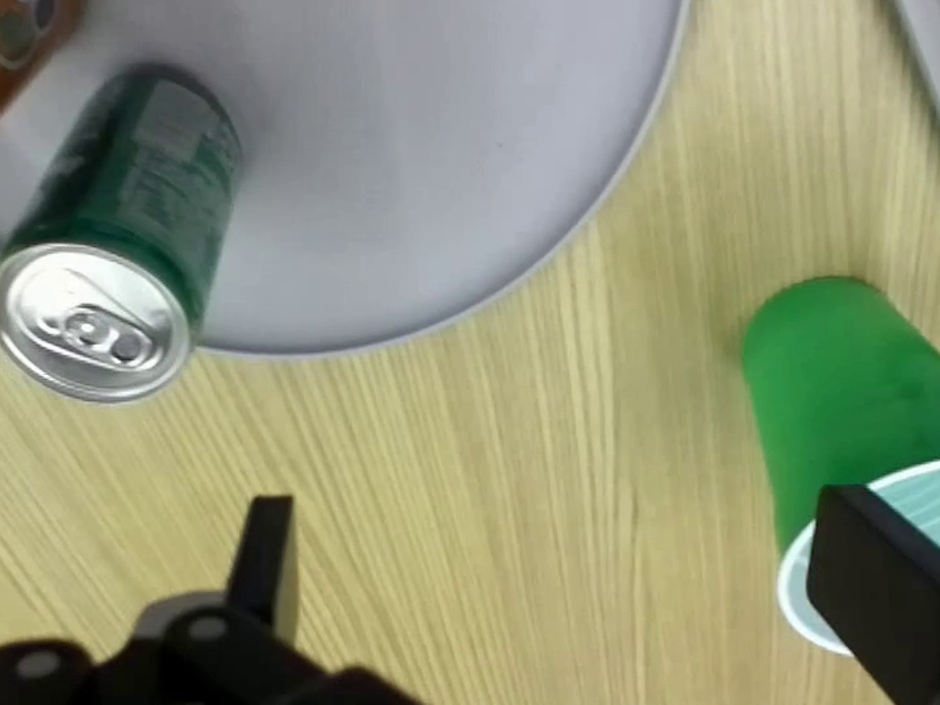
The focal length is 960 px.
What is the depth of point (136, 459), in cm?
43.5
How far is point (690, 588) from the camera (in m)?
0.478
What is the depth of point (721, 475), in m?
0.428
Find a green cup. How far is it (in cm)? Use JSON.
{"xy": [876, 420], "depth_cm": 28.9}
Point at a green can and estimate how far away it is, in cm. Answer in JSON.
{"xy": [111, 251], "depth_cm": 24.2}
